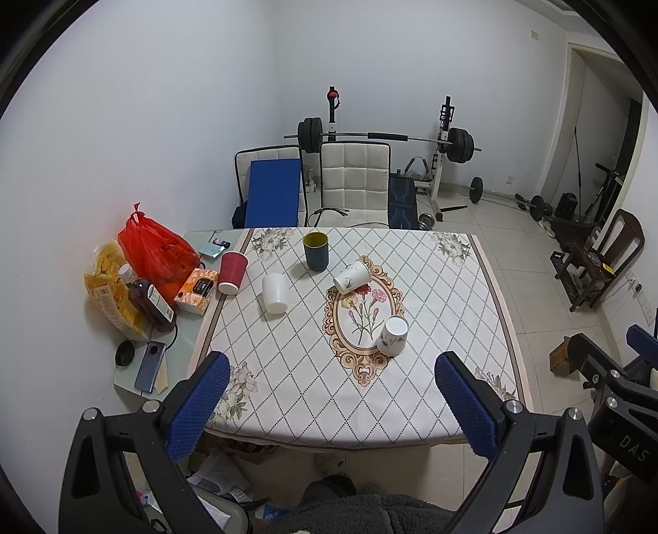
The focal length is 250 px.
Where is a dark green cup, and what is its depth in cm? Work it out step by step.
Location: (316, 242)
Edges: (315, 231), (317, 271)
Apparent span = √((317 - 315)² + (271 - 231)²) = 40 px
Actual span ≈ 11.9 cm
Distance = focal length × actual span / apparent span = 250 × 11.9 / 40 = 74.4 cm
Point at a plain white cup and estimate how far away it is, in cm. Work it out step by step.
Location: (275, 284)
Edges: (275, 273), (275, 314)
Apparent span = 314 - 273 = 41 px
Actual span ≈ 10.9 cm
Distance = focal length × actual span / apparent span = 250 × 10.9 / 41 = 66.5 cm
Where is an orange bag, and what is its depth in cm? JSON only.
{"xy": [158, 254], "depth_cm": 62.4}
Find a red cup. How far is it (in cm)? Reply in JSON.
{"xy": [234, 262], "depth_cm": 71.5}
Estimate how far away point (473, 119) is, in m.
1.86
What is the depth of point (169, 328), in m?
0.62
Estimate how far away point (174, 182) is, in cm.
80.0
